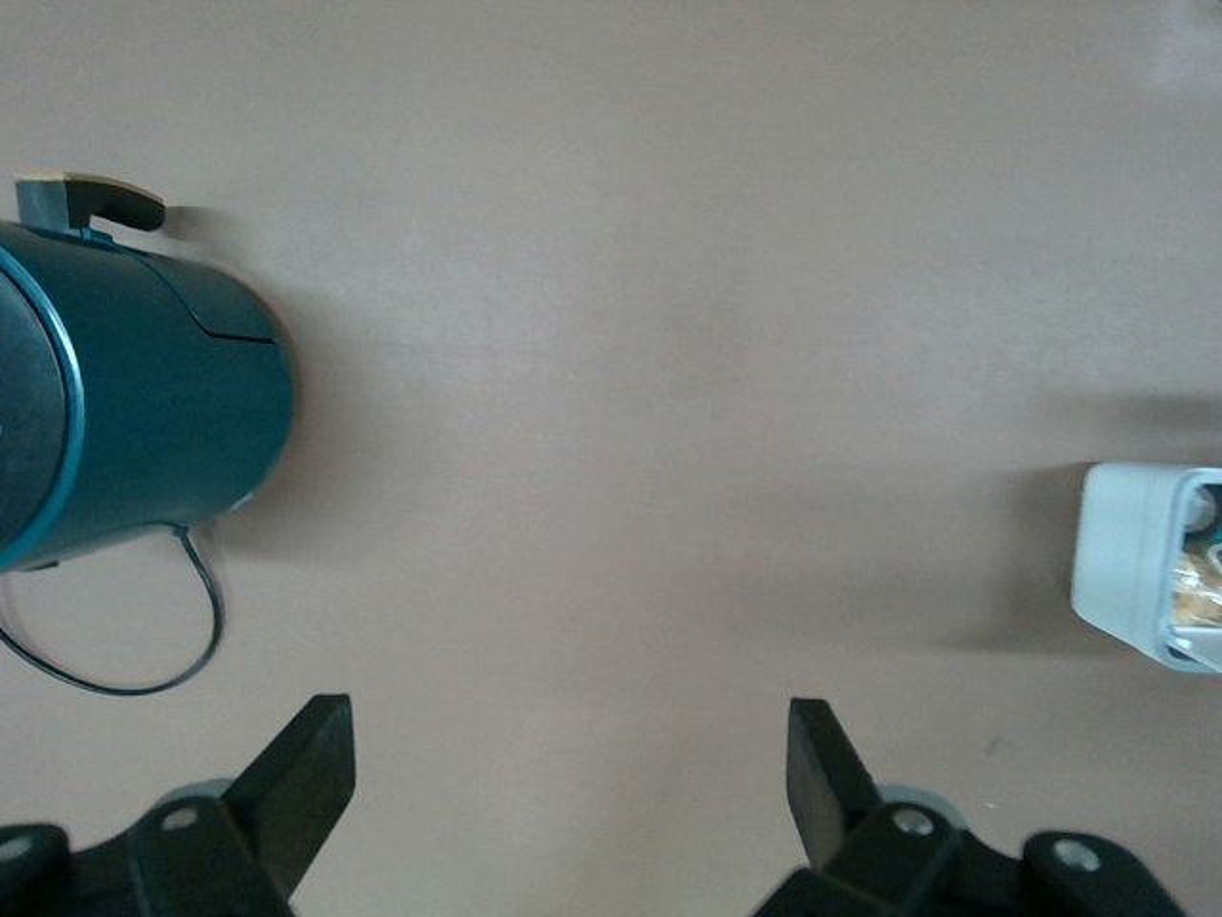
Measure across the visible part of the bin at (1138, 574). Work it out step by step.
True span ≈ 14.3 cm
Edges: (1145, 465), (1145, 654)
Apparent span = 654 - 465 = 189 px
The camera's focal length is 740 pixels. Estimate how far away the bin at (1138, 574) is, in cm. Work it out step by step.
Depth = focal length · true span / apparent span = 740 · 14.3 / 189 = 56.0 cm
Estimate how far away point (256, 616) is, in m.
0.672
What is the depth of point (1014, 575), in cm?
65.1
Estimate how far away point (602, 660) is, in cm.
66.7
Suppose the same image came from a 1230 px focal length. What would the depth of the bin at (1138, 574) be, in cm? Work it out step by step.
Depth = focal length · true span / apparent span = 1230 · 14.3 / 189 = 93.1 cm
